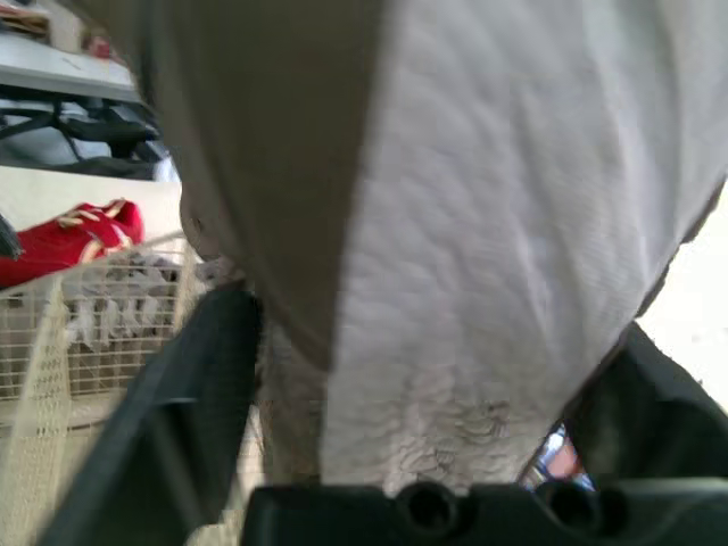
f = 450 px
What distance is there between the shoe @ [455, 228] and the point at [524, 226]?
Around 0.4 inches
Guess how far the shoe @ [455, 228] is from the lens.
Around 2.5 inches
Check whether the distance from the camera to the point at [524, 226] is below 1 inch. (Y/N)
N
between the point at [259, 383] and the point at [634, 369] which is further from camera
The point at [259, 383]
What depth would a depth sensor at the camera report for the point at [148, 292]?
Around 12.0 inches
